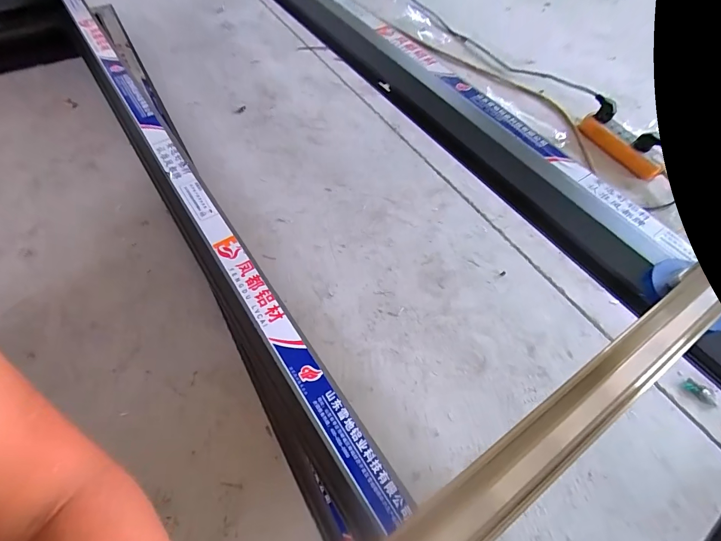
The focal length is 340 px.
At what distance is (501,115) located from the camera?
0.45 m

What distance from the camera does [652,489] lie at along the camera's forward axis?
42.2 centimetres

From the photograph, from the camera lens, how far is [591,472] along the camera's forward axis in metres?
0.41

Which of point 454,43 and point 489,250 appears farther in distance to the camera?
point 454,43

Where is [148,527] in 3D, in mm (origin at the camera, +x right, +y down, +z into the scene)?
(-139, 169, 225)

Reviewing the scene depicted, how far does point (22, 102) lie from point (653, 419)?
1.33 meters

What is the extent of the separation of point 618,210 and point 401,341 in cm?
30.2

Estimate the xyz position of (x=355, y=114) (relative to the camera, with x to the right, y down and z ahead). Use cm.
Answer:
(-1.1, -33.0, 72.6)

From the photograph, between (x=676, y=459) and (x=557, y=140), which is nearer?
(x=676, y=459)

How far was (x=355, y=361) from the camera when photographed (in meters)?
0.47

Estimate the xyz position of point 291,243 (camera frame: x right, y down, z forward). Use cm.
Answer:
(-11.6, -4.5, 57.5)

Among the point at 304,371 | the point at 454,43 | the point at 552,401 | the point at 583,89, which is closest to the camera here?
the point at 552,401

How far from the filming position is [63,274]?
545 mm

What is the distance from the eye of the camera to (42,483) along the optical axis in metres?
0.19

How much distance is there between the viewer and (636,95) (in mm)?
865

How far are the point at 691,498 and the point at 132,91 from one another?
0.98m

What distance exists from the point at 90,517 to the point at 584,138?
983 millimetres

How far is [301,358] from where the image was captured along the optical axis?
340 millimetres

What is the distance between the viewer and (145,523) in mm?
226

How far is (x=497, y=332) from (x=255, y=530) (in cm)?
39.8

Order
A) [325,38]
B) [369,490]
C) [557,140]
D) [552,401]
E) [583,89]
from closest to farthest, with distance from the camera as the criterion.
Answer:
[552,401], [369,490], [325,38], [557,140], [583,89]

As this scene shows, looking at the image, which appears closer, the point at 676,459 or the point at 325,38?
the point at 676,459

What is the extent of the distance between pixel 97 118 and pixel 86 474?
763 mm
